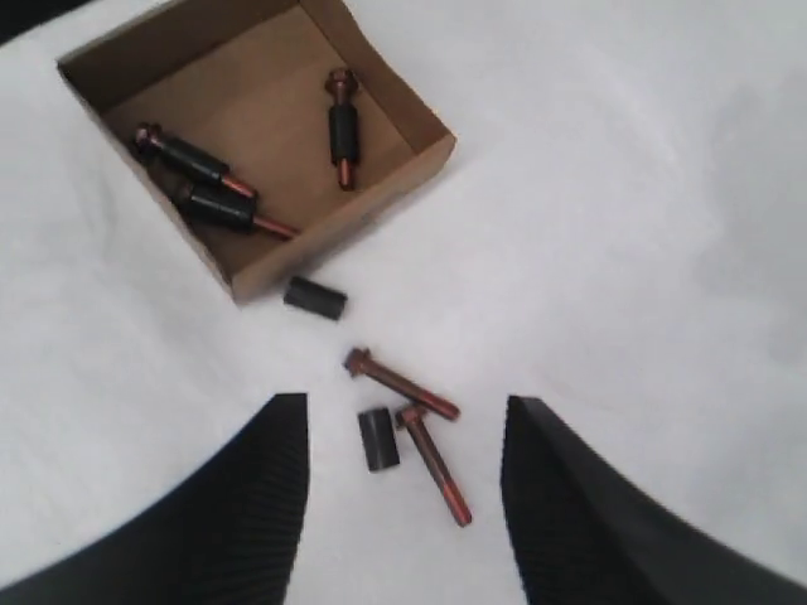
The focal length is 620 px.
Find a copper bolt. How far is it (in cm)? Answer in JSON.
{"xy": [359, 364], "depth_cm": 34.0}
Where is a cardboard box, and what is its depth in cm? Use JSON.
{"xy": [228, 72], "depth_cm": 37.3}
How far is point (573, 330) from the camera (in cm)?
38.5
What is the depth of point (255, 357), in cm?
34.5
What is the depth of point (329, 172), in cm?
37.3
